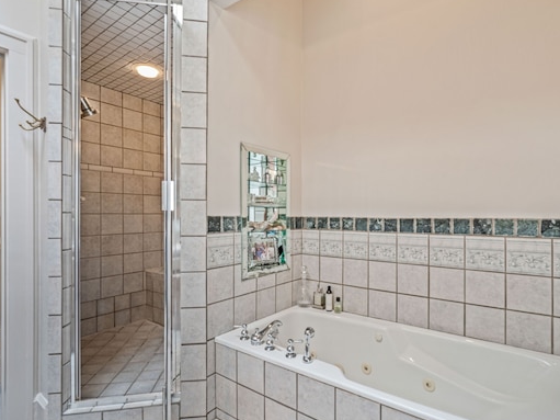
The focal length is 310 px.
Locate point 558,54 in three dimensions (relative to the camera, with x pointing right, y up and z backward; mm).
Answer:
(1362, 759, -1464)

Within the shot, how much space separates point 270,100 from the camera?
218cm

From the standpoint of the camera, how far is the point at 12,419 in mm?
1631

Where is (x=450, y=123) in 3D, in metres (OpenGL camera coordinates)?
(1.00, 0.50, -1.77)

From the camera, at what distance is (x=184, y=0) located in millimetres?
1735

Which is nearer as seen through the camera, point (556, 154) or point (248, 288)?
point (556, 154)

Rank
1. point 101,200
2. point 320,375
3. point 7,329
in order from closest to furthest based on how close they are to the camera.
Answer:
1. point 320,375
2. point 7,329
3. point 101,200

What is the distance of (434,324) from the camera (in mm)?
1792

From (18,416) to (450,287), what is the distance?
94.3 inches

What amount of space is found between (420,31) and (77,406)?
2.86 m

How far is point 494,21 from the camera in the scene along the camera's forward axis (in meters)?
1.64

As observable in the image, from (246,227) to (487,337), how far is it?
1507mm

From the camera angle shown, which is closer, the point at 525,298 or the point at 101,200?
the point at 525,298

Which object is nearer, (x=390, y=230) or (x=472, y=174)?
(x=472, y=174)

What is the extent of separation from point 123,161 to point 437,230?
2.01 m

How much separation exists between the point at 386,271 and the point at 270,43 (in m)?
1.73

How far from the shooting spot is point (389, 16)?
2.03 metres

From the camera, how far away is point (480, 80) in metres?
1.68

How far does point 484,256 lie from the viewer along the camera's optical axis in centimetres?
164

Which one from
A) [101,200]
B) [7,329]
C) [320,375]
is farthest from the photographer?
[101,200]

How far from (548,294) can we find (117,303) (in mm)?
2485

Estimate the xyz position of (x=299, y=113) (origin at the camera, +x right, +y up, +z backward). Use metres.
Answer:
(0.16, 0.74, -2.44)

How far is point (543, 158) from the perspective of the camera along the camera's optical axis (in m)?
1.49
